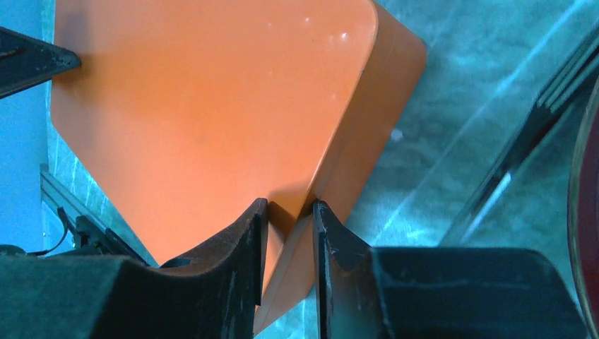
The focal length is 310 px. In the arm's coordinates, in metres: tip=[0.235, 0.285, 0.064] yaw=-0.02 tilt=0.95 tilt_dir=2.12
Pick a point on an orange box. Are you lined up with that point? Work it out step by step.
Orange box: at (229, 104)
Where the gripper would land, going straight down: (293, 206)
Error right in the image ~ -0.036 m
Error up in the image ~ 0.050 m
Image right, in the arm's axes = (cos(yaw), sin(yaw)) = (cos(-0.02), sin(-0.02)) = (1.000, -0.020)
Image up, in the arm's axes = (-sin(yaw), cos(yaw)) = (0.020, 1.000)
Move = error right * image right + error up * image up = -0.036 * (1.000, -0.020) + 0.050 * (0.020, 1.000) = (-0.035, 0.051) m
Target = tip + move = (0.235, 0.285) + (-0.035, 0.051) = (0.200, 0.336) m
Distance to move = sqrt((-0.035)**2 + 0.051**2) = 0.062 m
Lined up (within 0.02 m)? 0.062 >= 0.02, so no
